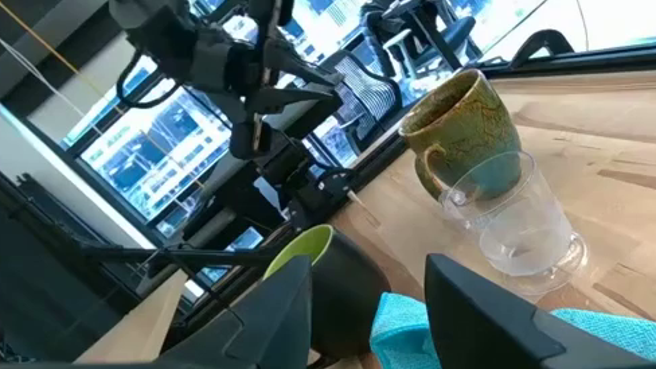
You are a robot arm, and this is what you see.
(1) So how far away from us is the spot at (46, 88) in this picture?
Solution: 138.8 inches
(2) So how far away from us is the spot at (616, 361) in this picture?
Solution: 2.2 inches
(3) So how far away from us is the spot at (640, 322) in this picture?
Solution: 8.7 inches
